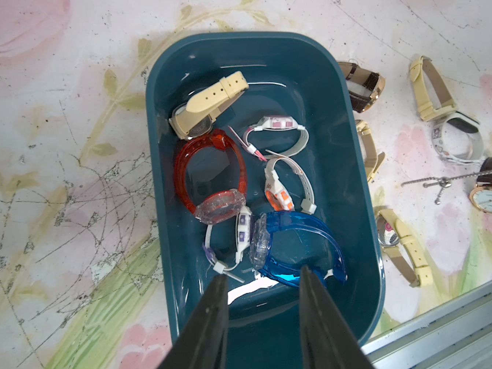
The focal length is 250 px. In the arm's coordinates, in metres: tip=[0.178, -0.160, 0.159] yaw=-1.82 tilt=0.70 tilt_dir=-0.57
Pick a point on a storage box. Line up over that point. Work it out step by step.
Storage box: pixel (336, 170)
Going straight down, the gripper lands at: (226, 236)
Error right in the image ~ 0.100 m
Error up in the image ~ 0.056 m
Image right, in the arm's axes = (cos(yaw), sin(yaw)) = (cos(-1.82), sin(-1.82)) = (-0.247, -0.969)
Image up, in the arm's axes = (-sin(yaw), cos(yaw)) = (0.969, -0.247)
Move = error right * image right + error up * image up = 0.100 * (-0.247, -0.969) + 0.056 * (0.969, -0.247) = (0.030, -0.111) m
Goal = tip + move = (0.178, -0.160) + (0.030, -0.111) = (0.208, -0.271) m
Distance to move = sqrt(0.030**2 + (-0.111)**2) = 0.115 m
Lined up to begin with (within 0.02 m)? 0.115 >= 0.02, so no
